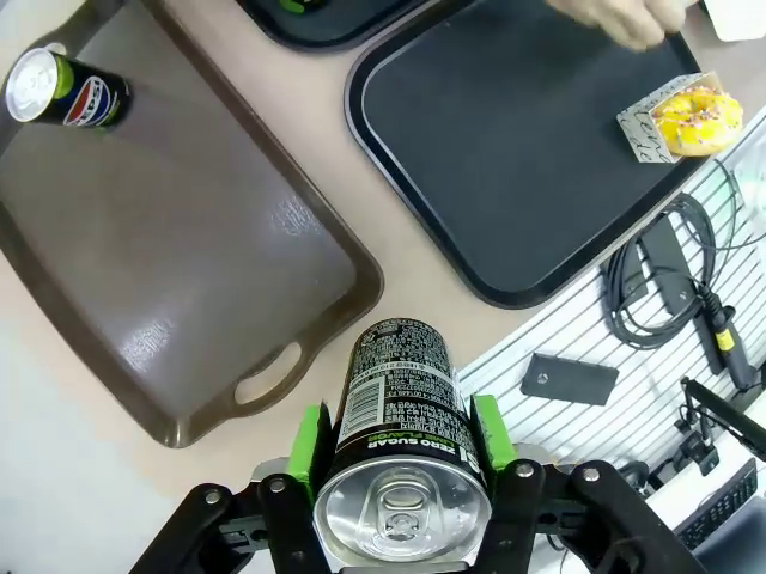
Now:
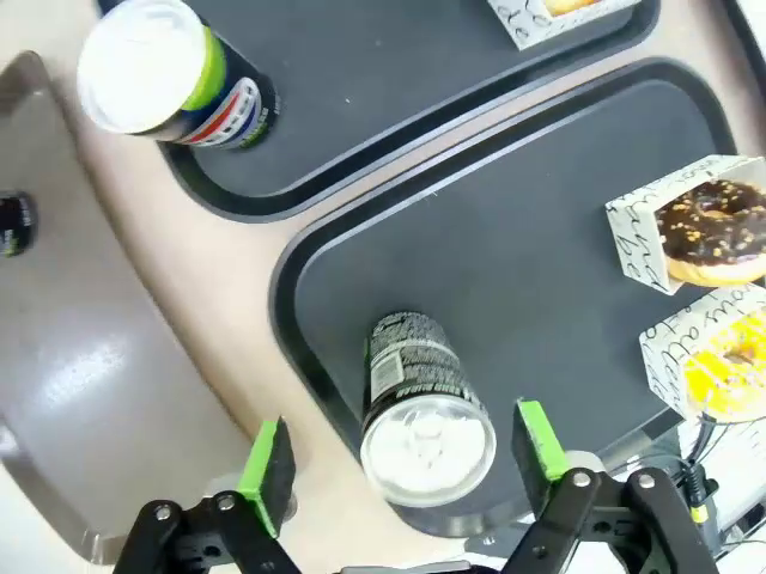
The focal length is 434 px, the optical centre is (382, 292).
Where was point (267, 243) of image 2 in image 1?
[337, 67]
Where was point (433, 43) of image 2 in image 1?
out of view
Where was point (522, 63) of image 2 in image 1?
out of view
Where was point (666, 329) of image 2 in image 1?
[635, 106]
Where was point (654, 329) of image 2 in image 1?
[626, 110]
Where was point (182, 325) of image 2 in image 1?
[272, 141]
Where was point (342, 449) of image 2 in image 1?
[412, 227]
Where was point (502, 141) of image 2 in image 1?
out of view
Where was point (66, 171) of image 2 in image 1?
[162, 46]
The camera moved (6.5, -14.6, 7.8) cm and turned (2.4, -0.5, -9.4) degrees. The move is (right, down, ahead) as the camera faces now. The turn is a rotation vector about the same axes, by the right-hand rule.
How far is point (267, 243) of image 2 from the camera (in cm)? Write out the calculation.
Match in image 1: (337, 67)
Lens distortion: too large to triangulate
Depth: about 25.6 cm
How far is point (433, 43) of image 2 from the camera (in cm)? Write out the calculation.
Match in image 1: out of view, so can't triangulate
Depth: about 22.3 cm
